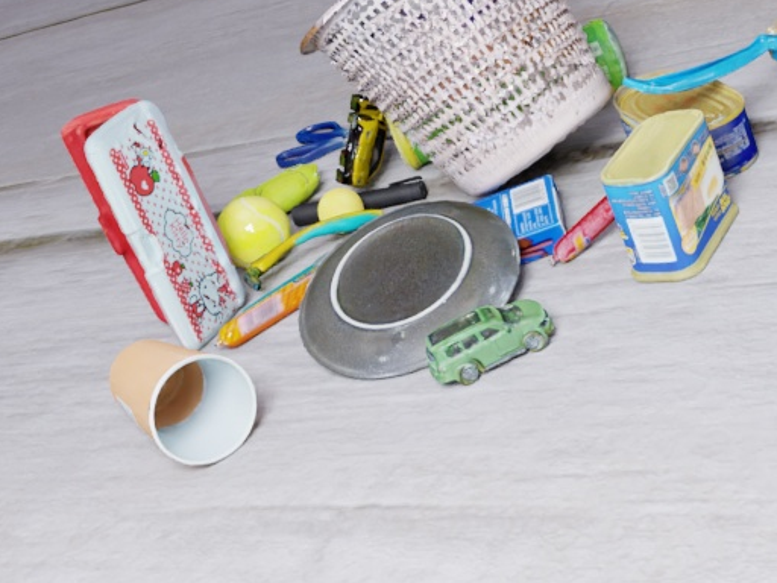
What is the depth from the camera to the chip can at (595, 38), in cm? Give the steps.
Opposite edges: (403, 156), (620, 41)
Physical span parallel to the image plane ≈ 22.5 cm
Apparent span = sqrt((620 - 403)^2 + (156 - 41)^2) = 246 px
Focal length ≈ 1390 px
Distance from the camera = focal length * physical span / apparent span = 1390 * 22.5 / 246 = 127.1 cm
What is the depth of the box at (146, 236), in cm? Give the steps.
Opposite edges: (98, 107), (214, 337)
Physical span parallel to the image plane ≈ 20.7 cm
Apparent span = sqrt((214 - 98)^2 + (337 - 107)^2) = 258 px
Distance from the camera = focal length * physical span / apparent span = 1390 * 20.7 / 258 = 111.5 cm
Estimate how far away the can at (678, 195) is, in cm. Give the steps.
Opposite edges: (644, 120), (698, 274)
Physical span parallel to the image plane ≈ 11.5 cm
Apparent span = sqrt((698 - 644)^2 + (274 - 120)^2) = 163 px
Distance from the camera = focal length * physical span / apparent span = 1390 * 11.5 / 163 = 98.1 cm
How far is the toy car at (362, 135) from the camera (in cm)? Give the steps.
Opposite edges: (372, 102), (355, 187)
Physical span parallel to the image plane ≈ 8.1 cm
Apparent span = sqrt((372 - 355)^2 + (187 - 102)^2) = 87 px
Distance from the camera = focal length * physical span / apparent span = 1390 * 8.1 / 87 = 129.4 cm
